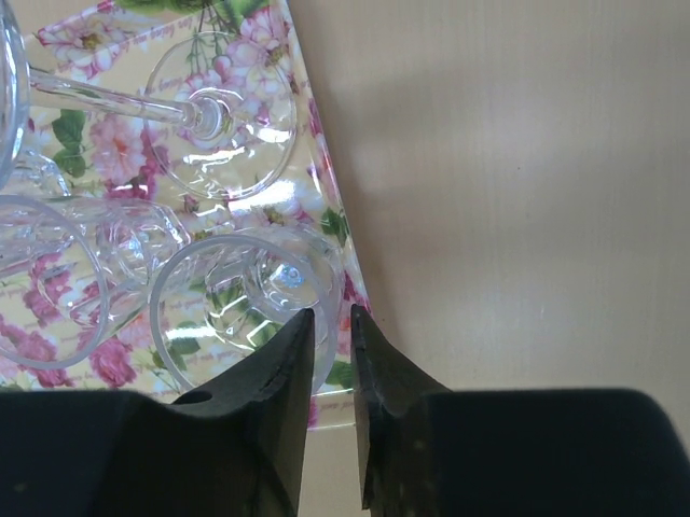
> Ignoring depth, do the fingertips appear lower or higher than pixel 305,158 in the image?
Lower
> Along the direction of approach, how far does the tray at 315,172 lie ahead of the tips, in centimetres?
7.3 cm
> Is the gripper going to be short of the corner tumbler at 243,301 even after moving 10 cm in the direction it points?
No
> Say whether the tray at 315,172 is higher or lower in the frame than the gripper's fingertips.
Higher
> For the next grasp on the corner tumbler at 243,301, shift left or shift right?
Left
